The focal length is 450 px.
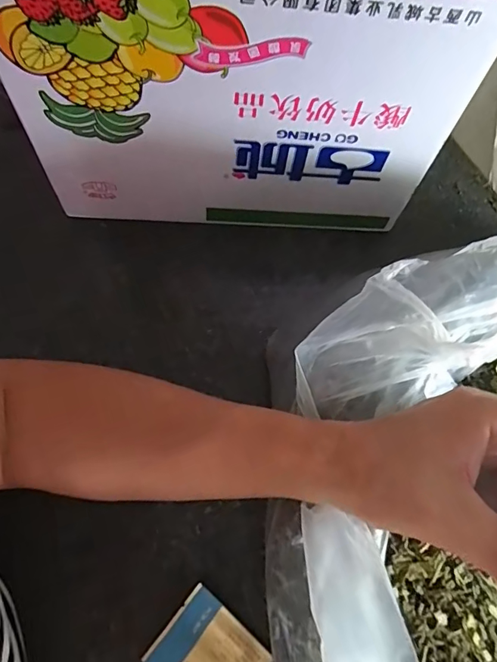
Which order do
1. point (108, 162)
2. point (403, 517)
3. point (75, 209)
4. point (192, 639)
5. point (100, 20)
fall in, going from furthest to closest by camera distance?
point (75, 209) → point (108, 162) → point (192, 639) → point (100, 20) → point (403, 517)

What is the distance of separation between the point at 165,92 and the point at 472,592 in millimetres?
372

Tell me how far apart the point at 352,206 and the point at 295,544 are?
12.17 inches

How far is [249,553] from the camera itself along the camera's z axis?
1.181ft

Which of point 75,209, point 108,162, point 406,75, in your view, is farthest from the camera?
point 75,209

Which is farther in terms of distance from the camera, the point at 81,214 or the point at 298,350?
the point at 81,214

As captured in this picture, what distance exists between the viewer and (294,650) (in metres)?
0.246

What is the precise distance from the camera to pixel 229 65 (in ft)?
0.962

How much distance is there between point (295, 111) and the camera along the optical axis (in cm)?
32.9

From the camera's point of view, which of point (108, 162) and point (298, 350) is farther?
point (108, 162)

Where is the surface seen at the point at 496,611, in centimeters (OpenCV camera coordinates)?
(13.9, 15.4, 26.8)

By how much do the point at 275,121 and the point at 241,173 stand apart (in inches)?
2.68

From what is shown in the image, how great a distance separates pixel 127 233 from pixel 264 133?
18.9 cm

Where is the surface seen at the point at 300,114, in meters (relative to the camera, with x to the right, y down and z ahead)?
(0.041, -0.171, 0.331)

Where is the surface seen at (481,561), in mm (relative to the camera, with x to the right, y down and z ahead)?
(93, 90, 188)

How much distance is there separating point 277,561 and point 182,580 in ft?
0.392

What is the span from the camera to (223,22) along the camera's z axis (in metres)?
0.262

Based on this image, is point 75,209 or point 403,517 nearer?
point 403,517

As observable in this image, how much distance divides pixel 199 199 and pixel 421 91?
0.222m

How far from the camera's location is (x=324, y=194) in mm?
423

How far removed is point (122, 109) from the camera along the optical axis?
1.090 ft

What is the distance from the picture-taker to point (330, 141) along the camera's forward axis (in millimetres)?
360

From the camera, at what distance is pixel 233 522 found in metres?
0.365
